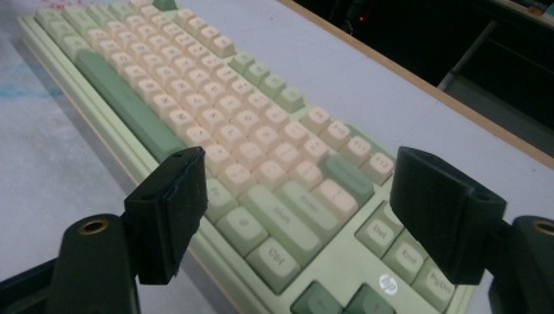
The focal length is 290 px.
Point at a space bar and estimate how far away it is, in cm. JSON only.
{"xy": [146, 127], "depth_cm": 17.2}
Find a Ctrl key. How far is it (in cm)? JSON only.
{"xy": [272, 262], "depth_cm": 13.4}
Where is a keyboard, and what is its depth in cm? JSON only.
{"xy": [305, 247], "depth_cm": 14.3}
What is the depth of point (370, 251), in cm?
15.8
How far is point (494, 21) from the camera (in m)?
1.279
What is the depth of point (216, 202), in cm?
14.9
